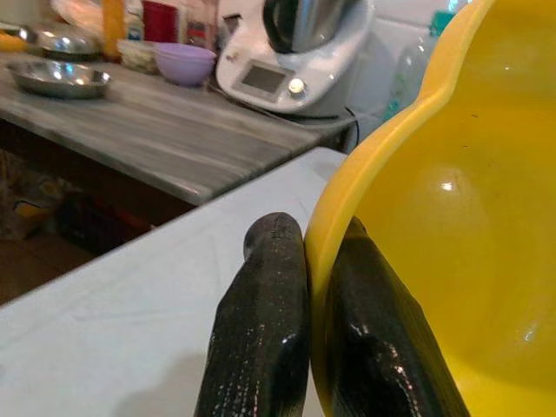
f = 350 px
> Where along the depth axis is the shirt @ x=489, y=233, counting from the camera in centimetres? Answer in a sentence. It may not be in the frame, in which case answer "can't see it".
can't see it
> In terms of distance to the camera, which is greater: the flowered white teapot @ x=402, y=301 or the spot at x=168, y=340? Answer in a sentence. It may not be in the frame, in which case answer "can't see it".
can't see it
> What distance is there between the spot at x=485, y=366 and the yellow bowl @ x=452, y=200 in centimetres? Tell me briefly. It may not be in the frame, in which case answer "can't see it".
Roughly 7.2 cm in a straight line.
